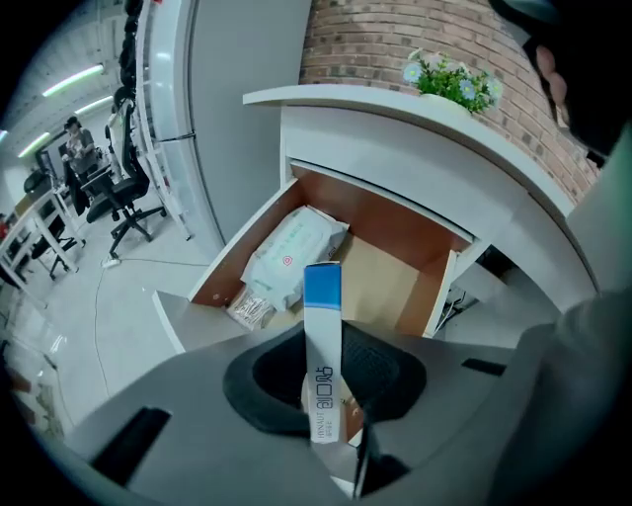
The open wooden drawer at 384,287 appears at a camera distance of 26.8 cm.
The z-distance from the camera to the surface at 244,308 is 25.7 cm.
The surface at 208,297 lies at roughly 22.7 cm from the camera.
For the surface at 380,268 versus the surface at 412,329, closer to the camera is the surface at 412,329.
Of the two, the surface at 375,196 and the surface at 349,258, the one nearest the camera is the surface at 375,196.
The estimated depth of the surface at 265,247 from the camera is 26.4 cm.
The straight-line distance between the open wooden drawer at 384,287 and the surface at 380,268 is 3.8 cm.
A string stretched from the surface at 412,329 to the surface at 208,297 would measure 33.5 cm.
